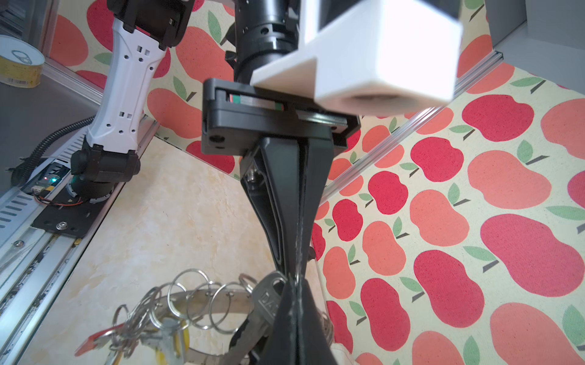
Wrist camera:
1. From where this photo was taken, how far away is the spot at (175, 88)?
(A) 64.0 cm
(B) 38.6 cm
(A)
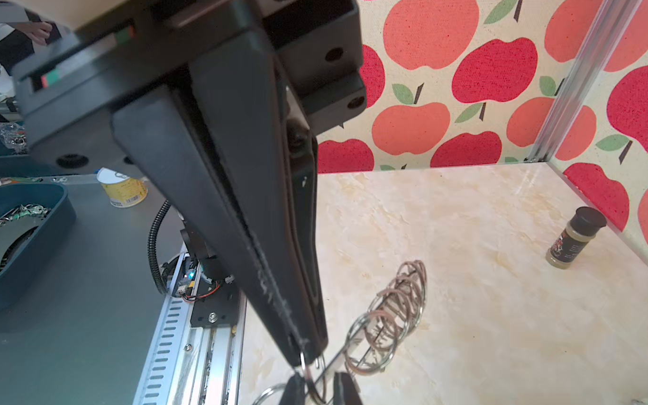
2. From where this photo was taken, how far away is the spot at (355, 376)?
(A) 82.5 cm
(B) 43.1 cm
(B)
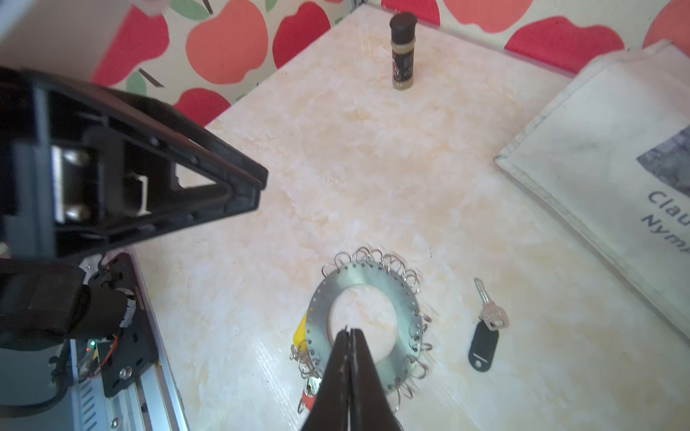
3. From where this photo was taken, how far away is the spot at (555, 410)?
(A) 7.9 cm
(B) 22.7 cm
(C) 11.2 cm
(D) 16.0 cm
(B)
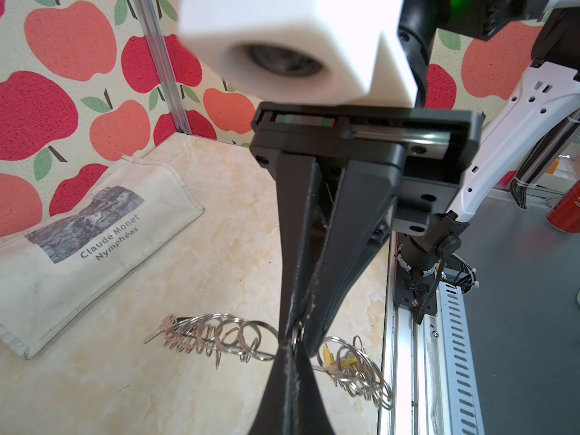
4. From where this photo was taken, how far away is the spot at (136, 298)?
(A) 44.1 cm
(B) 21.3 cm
(A)
